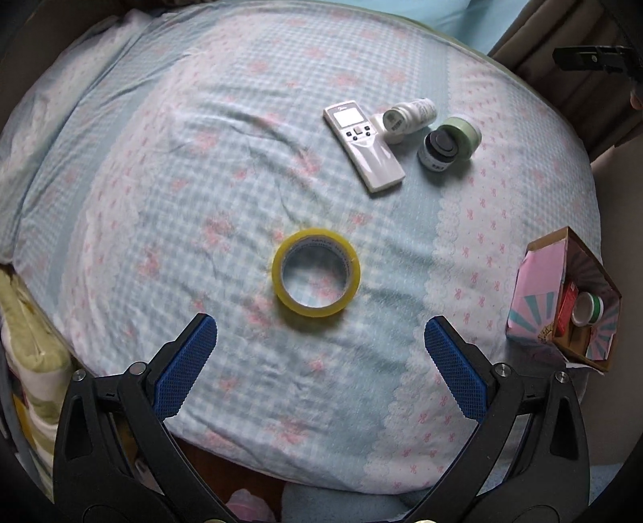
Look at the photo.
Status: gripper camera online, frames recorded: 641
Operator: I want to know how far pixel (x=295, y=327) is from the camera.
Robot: Roughly 263 millimeters
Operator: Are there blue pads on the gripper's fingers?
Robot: Yes, each of the two gripper fingers has a blue textured pad.
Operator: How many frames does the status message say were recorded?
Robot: The status message says 641 frames were recorded.
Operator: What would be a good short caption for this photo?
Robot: Gripper above assorted items on floral fabric
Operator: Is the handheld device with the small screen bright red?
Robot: No, the handheld device is white.
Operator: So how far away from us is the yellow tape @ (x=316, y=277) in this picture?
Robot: Roughly 279 millimeters
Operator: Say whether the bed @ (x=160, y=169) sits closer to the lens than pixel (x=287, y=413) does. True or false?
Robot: False
